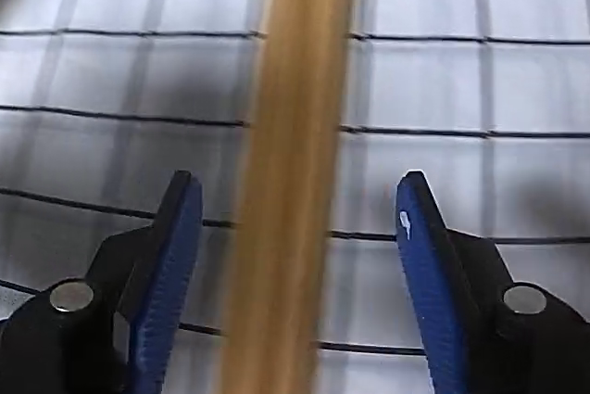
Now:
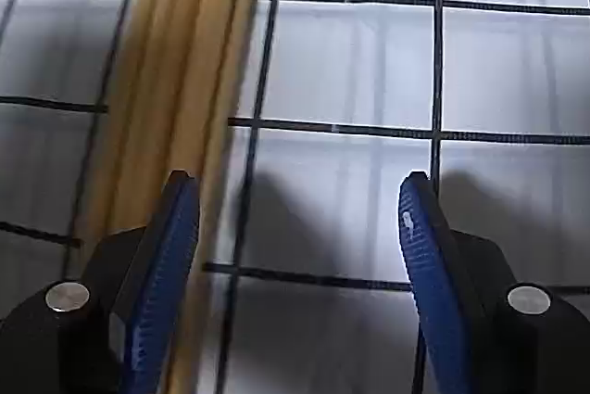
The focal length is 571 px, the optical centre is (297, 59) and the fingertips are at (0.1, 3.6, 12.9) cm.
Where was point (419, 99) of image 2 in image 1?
[474, 116]
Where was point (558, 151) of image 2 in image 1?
[576, 159]
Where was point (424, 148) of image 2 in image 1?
[478, 157]
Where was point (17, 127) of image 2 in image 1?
[167, 142]
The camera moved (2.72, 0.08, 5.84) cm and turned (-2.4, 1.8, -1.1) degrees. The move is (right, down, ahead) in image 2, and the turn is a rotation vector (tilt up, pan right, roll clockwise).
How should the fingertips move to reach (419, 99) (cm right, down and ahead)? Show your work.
Same point in image 1: (474, 116)
Lens distortion: too large to triangulate
Estimated depth ≈ 14.7 cm
Right of the camera = (x - centre x) × depth / focal length = (419 - 297) × 14.7 / 571 = 3.1 cm
Down from the camera = (y - centre y) × depth / focal length = (99 - 59) × 14.7 / 571 = 1.0 cm
Offset = (right, down, depth) - fingertips = (3.1, 1.0, 14.7) - (0.1, 3.6, 12.9) = (3.0, -2.6, 1.8) cm
Would closing now pinch that exact spot? no
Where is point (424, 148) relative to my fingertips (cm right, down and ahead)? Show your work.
Same point in image 1: (478, 157)
Lens distortion: too large to triangulate
Estimated depth ≈ 14.1 cm
Right of the camera = (x - centre x) × depth / focal length = (424 - 297) × 14.1 / 571 = 3.1 cm
Down from the camera = (y - centre y) × depth / focal length = (148 - 59) × 14.1 / 571 = 2.2 cm
Offset = (right, down, depth) - fingertips = (3.1, 2.2, 14.1) - (0.1, 3.6, 12.9) = (3.0, -1.4, 1.2) cm
Would closing now pinch that exact spot? maybe
